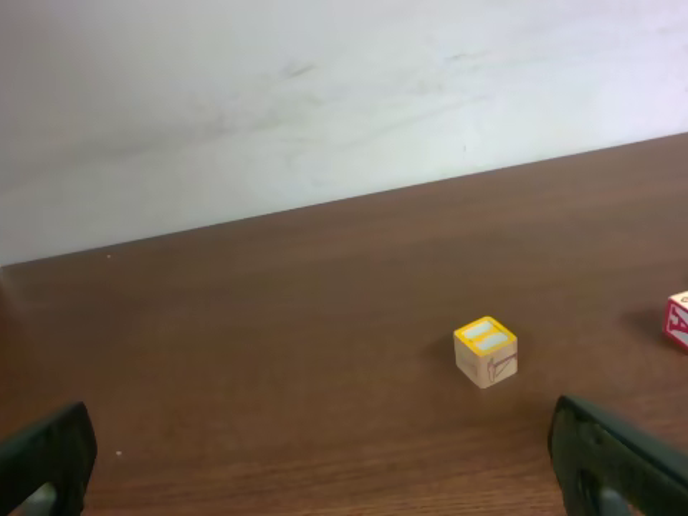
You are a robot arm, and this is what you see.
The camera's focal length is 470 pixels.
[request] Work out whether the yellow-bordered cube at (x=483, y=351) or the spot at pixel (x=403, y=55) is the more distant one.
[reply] spot at pixel (x=403, y=55)
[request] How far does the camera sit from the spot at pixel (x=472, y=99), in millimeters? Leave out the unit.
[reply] 572
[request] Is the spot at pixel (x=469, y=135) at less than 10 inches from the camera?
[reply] Nope
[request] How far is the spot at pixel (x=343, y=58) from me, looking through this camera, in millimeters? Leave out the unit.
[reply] 545
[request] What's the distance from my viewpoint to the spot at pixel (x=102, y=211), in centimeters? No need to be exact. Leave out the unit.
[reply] 64
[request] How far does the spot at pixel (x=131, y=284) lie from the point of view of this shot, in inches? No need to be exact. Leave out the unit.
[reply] 21
